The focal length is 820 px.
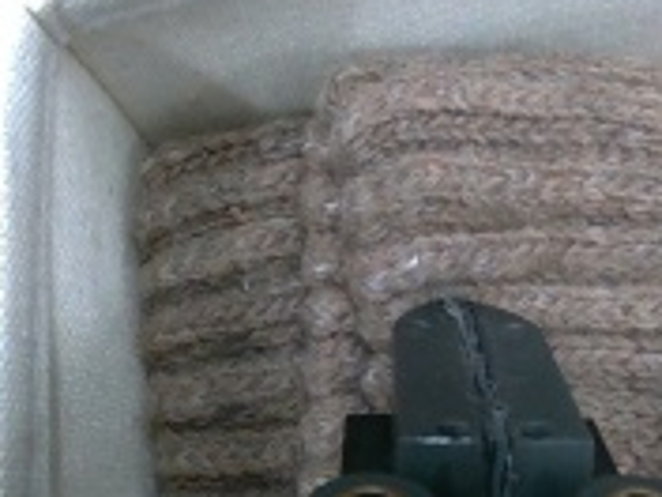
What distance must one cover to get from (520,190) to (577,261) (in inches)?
0.54

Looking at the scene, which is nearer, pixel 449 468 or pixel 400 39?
pixel 449 468

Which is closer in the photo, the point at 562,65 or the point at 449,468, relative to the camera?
the point at 449,468

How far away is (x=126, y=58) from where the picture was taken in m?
0.10

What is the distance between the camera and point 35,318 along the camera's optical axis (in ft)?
0.28

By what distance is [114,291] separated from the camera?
0.11 metres

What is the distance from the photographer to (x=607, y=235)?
4.87 inches

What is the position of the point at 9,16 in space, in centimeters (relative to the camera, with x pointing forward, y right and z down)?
(8.8, -3.3, -2.3)

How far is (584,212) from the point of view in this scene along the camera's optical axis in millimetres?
124

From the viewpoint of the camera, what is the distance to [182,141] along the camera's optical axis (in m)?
0.13

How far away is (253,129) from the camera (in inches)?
5.03

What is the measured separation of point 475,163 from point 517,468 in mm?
58

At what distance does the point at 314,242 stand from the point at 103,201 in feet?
0.10

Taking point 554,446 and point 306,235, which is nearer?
point 554,446

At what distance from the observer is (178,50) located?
0.10 m

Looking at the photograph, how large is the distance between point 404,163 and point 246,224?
2.6 cm

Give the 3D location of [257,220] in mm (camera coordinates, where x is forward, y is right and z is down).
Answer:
(128, -11, -4)

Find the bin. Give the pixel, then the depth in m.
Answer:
(43, 246), 0.089 m
